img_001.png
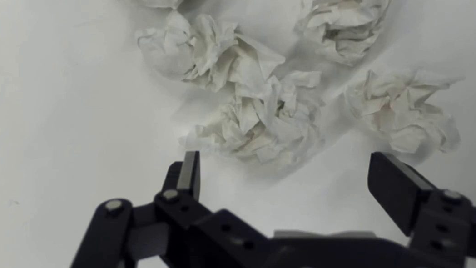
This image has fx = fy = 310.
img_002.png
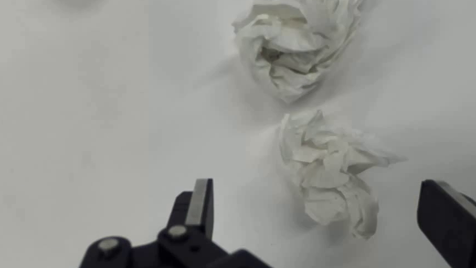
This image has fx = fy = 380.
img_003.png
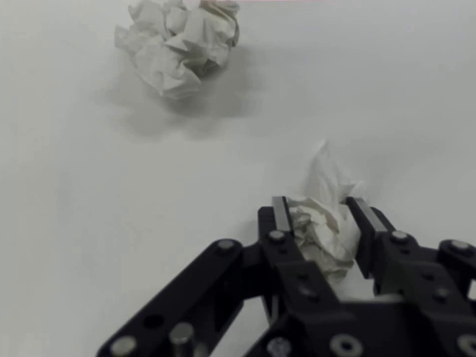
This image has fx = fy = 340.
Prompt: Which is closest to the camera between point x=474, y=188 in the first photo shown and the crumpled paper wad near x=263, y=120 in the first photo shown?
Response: the crumpled paper wad near x=263, y=120 in the first photo shown

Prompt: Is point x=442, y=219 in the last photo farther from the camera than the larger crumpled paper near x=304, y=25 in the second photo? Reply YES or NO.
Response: YES

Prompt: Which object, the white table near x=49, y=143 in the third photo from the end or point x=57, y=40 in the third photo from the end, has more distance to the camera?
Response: the white table near x=49, y=143 in the third photo from the end

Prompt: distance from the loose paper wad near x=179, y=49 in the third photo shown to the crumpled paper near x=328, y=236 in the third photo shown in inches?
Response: 3.9 inches

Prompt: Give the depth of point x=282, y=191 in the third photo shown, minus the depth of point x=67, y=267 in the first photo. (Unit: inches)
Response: -2.5 inches

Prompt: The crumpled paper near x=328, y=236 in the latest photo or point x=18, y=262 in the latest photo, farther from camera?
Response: point x=18, y=262 in the latest photo

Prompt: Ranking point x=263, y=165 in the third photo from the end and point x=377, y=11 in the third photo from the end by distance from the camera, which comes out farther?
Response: point x=263, y=165 in the third photo from the end

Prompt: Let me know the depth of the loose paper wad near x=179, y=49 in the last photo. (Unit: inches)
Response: 5.2 inches

